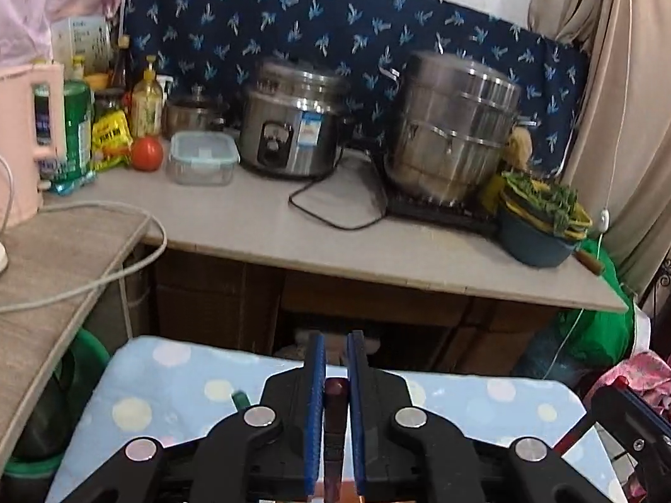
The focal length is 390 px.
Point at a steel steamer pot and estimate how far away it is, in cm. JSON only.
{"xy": [452, 135], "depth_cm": 74.9}
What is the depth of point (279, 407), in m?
0.085
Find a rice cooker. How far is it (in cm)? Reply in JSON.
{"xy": [294, 122], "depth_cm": 81.3}
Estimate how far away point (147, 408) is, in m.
0.368
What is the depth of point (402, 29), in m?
0.966
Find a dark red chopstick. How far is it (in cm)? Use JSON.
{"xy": [333, 468], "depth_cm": 10.9}
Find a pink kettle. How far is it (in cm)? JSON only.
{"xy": [14, 141], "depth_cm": 41.9}
